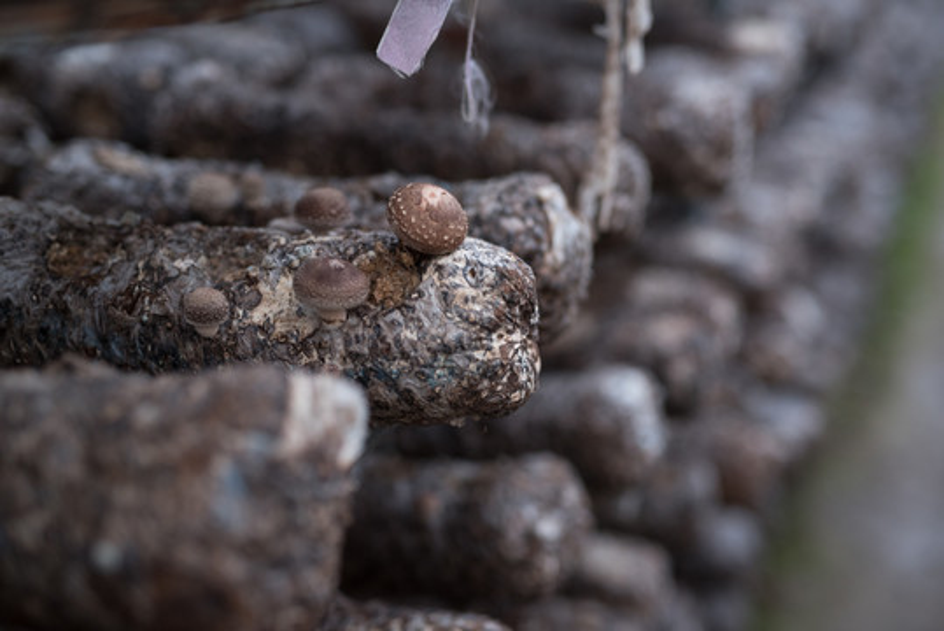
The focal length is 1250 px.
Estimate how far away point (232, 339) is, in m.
0.697
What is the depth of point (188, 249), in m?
0.730
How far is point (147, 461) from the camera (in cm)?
55.7
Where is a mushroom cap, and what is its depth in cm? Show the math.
Position in the image: (428, 218)
Opposite edges: (391, 197), (464, 239)
Size in pixels = sqrt((464 - 391)**2 + (239 - 197)**2) = 84 px
Real size ~ 4.7 cm
Depth = focal length * real size / size in pixels = 1250 * 4.7 / 84 = 69.9 cm
